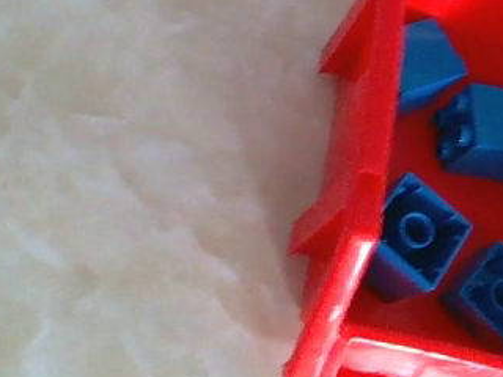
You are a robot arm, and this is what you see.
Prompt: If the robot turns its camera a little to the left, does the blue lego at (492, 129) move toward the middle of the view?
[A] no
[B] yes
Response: A

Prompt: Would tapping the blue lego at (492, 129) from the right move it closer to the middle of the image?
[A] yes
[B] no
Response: A

